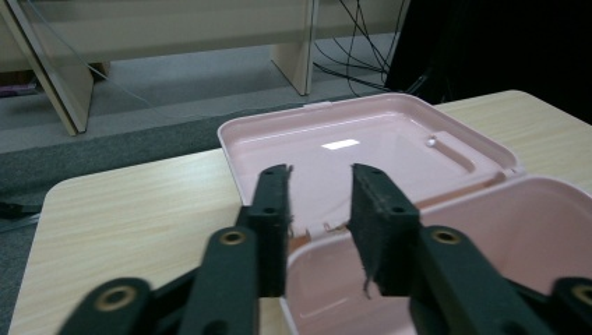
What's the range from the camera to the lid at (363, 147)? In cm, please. 32.2cm
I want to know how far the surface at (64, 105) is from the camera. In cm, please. 134.7cm
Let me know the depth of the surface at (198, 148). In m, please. 1.385m
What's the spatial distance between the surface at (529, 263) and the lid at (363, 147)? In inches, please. 6.9in
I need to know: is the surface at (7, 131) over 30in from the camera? Yep
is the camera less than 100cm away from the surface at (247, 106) Nope
